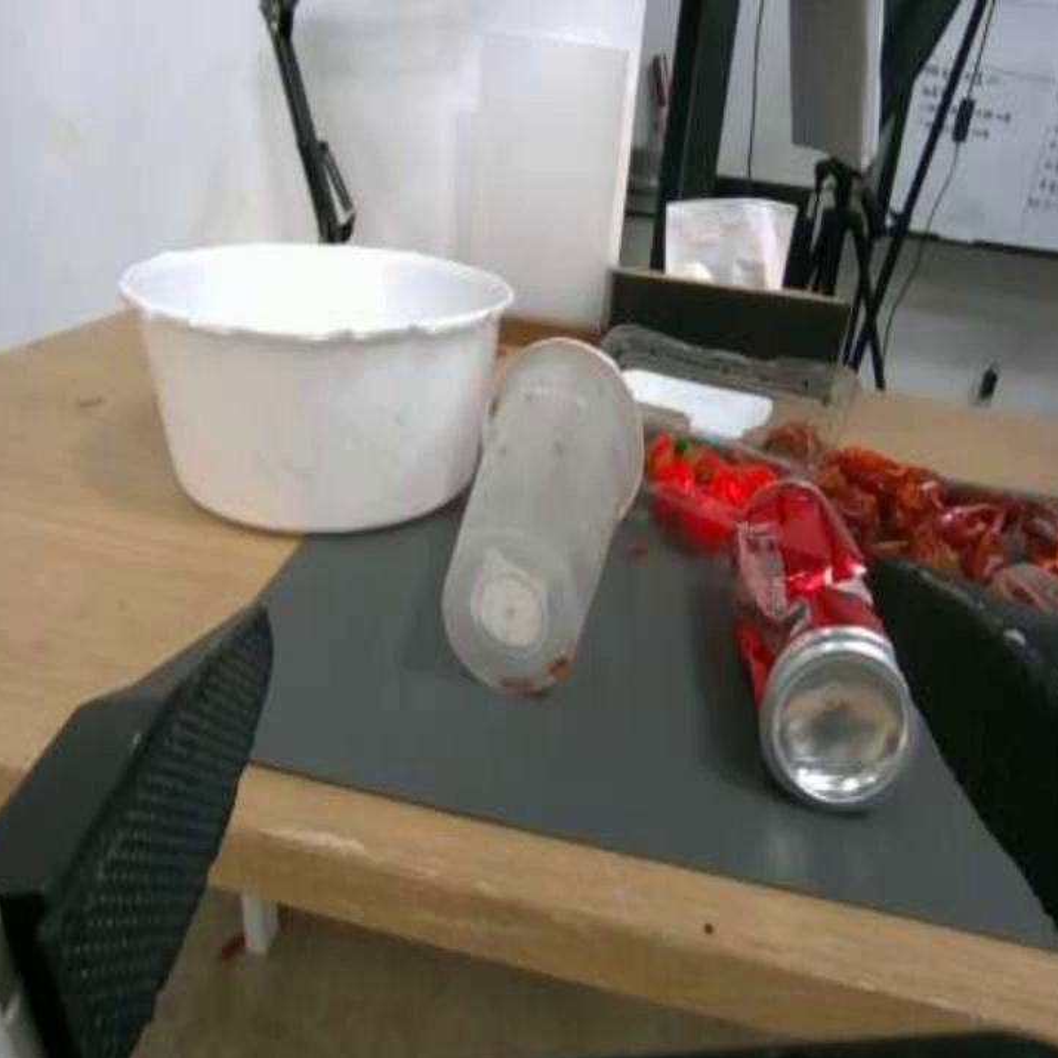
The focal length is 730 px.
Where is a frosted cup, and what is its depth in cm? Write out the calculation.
Position in the image: (563, 438)
Edges: (469, 497), (613, 533)
Apparent size = √((613 - 469)² + (533 - 497)²) = 148 px
Real size ≈ 6.9 cm
Distance = focal length · real size / apparent size = 730 · 6.9 / 148 = 34.0 cm
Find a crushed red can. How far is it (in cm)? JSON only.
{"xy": [829, 685], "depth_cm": 24.9}
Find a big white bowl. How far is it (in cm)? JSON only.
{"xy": [321, 372], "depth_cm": 34.9}
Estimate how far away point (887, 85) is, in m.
1.185
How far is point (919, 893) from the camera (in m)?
0.234
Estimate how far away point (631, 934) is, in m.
0.219
